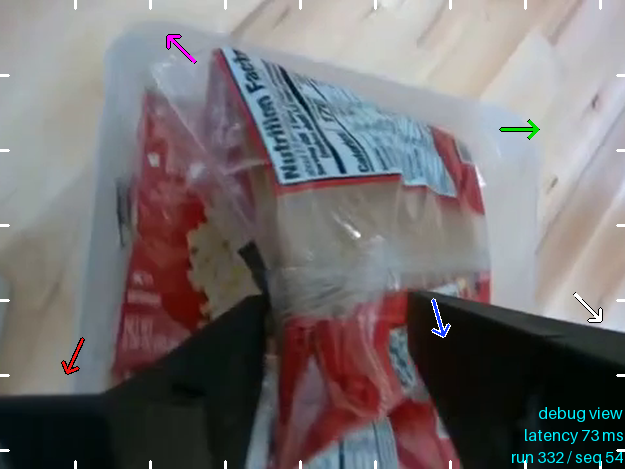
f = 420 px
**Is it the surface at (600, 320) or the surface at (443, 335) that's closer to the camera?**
surface at (443, 335)

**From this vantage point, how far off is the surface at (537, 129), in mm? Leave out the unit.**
300

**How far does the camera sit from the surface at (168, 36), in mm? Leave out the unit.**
205

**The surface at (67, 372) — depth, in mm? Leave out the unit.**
173

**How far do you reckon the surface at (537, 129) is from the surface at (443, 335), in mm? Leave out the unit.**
269

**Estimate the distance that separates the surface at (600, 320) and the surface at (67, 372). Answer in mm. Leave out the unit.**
337

